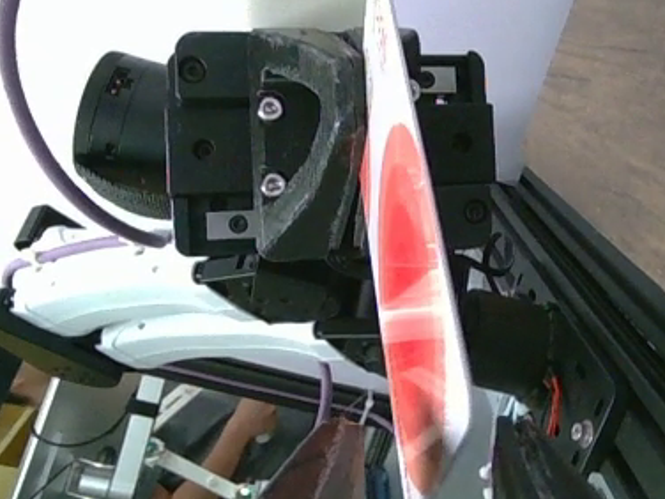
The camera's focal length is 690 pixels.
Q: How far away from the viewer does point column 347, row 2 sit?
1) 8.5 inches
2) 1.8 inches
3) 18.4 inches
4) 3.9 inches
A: 1
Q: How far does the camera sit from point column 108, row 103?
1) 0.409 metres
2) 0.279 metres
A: 2
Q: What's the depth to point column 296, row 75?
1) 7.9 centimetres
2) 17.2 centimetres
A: 2
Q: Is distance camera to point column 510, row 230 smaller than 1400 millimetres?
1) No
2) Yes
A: 2
